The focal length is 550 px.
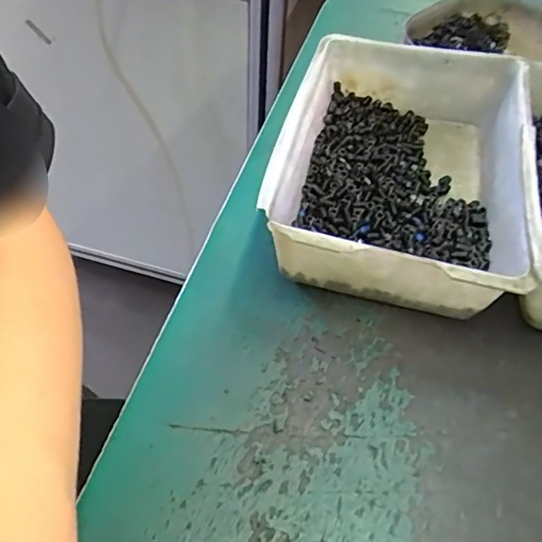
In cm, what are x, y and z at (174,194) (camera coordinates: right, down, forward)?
(-15.2, -12.0, 86.9)

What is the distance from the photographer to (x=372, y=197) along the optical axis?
34.9 centimetres

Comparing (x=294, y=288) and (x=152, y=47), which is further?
(x=152, y=47)

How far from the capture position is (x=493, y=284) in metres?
0.257

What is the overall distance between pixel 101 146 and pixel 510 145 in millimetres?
674

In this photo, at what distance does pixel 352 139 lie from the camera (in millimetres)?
379

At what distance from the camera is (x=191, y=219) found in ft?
2.887

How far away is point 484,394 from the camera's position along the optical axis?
0.276 meters

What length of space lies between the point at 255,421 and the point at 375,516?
0.069 m

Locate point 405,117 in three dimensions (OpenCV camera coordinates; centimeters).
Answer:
(9.8, -11.2, 40.6)

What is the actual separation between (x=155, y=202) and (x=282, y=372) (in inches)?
25.82

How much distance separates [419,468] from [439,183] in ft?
0.633

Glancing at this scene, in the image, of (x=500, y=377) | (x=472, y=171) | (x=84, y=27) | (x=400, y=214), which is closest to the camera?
(x=500, y=377)

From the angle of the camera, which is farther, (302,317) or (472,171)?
(472,171)

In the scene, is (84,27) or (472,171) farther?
(84,27)

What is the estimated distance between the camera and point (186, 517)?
0.783 ft

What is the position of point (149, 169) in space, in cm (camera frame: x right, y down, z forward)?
(-18.9, -15.7, 85.6)

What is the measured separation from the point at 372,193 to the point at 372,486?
18.0 cm

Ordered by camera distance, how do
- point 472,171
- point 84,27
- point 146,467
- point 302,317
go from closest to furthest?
point 146,467 < point 302,317 < point 472,171 < point 84,27

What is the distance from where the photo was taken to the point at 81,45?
740 millimetres

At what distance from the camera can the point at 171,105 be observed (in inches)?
31.02

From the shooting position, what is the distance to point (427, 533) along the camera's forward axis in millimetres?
235

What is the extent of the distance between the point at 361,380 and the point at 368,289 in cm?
5.0
